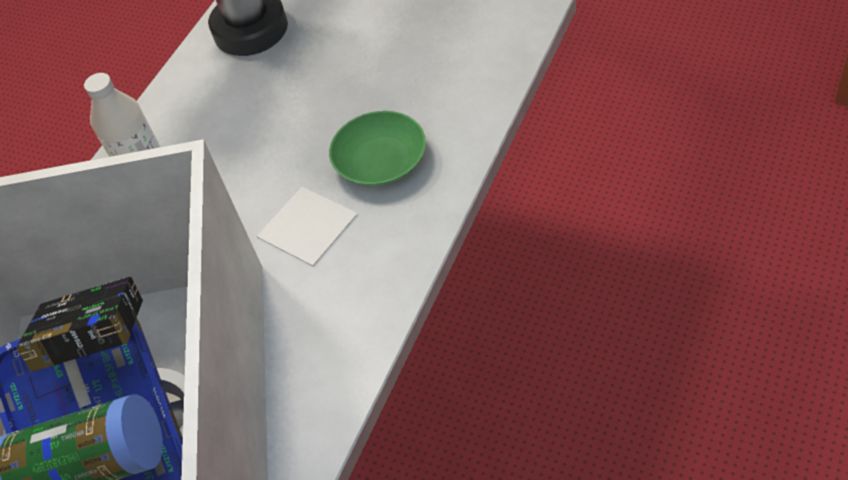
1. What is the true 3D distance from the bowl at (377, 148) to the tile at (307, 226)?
~14.0 centimeters
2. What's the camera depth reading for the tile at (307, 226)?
About 119.0 centimeters.
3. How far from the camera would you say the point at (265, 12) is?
Estimated at 139.0 centimeters.
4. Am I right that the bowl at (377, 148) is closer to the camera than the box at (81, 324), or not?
no
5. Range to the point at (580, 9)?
The camera is 226.9 centimeters from the point at (580, 9).
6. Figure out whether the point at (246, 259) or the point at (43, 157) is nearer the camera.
It's the point at (246, 259).
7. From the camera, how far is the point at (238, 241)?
It's roughly 106.6 centimeters from the lens.
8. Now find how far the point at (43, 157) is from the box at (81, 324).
It's about 147.1 centimeters.
